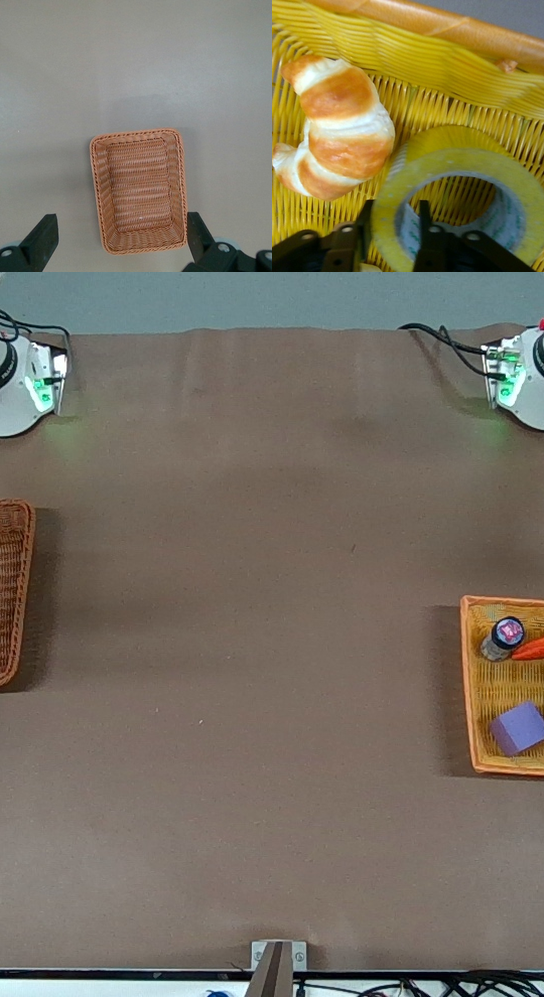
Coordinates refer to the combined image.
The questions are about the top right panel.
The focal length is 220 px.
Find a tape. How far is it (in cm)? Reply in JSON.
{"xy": [471, 164], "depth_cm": 12.4}
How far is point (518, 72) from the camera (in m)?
0.109
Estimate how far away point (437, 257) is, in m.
0.089
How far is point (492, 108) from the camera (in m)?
0.164
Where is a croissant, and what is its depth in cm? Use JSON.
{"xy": [338, 128], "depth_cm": 12.3}
